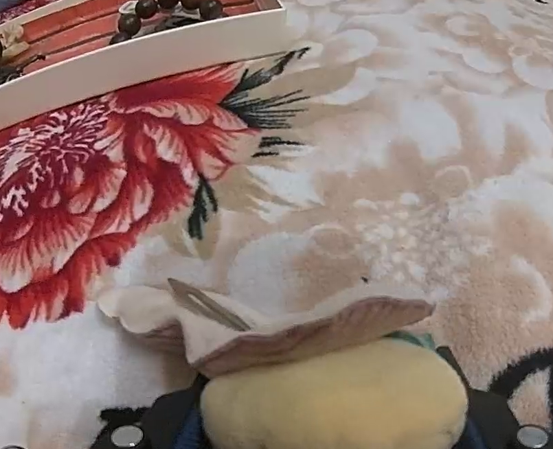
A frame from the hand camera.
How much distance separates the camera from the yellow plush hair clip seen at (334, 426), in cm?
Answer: 7.4
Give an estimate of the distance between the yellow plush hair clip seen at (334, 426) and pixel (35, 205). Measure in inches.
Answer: 7.5
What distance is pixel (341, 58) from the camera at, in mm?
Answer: 264
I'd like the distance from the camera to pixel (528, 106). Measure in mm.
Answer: 203
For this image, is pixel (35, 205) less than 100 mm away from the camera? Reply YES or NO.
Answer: NO
